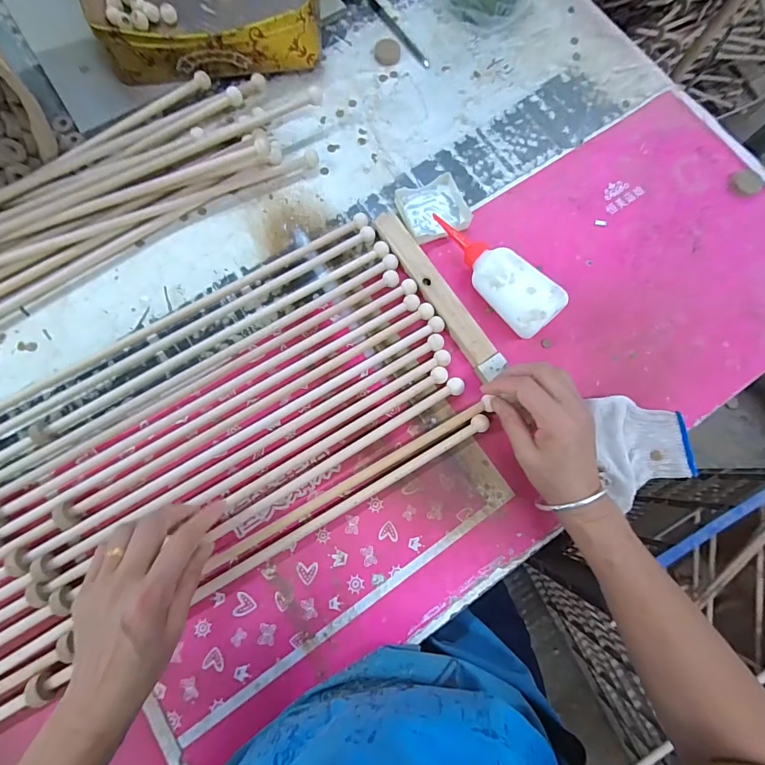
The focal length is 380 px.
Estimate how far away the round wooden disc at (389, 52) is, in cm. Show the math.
Edge pixels: (386, 37), (386, 67)
Actual size: about 4.0 cm
Size in pixels = 67 - 37 = 30 px
Distance = focal length * actual size / size in pixels = 380 * 4.0 / 30 = 50.7 cm
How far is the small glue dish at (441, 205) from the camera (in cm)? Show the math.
Edge pixels: (400, 218), (463, 196)
Actual size: about 8.1 cm
Size in pixels = sqrt((463 - 400)^2 + (218 - 196)^2) = 67 px
Distance = focal length * actual size / size in pixels = 380 * 8.1 / 67 = 45.9 cm
